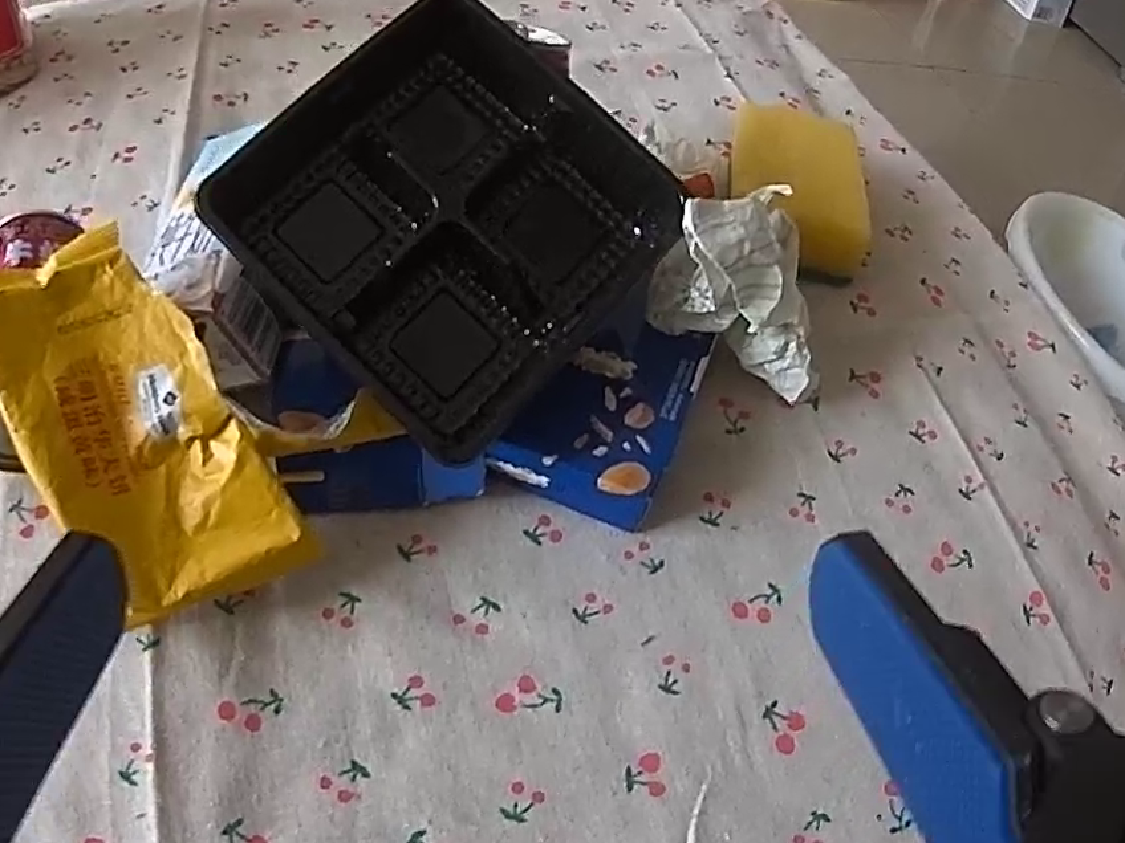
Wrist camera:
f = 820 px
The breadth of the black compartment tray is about 11.6 cm.
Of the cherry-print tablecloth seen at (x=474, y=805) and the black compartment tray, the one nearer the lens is the cherry-print tablecloth.
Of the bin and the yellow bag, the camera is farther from the bin.
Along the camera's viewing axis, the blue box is 25.4 cm out.
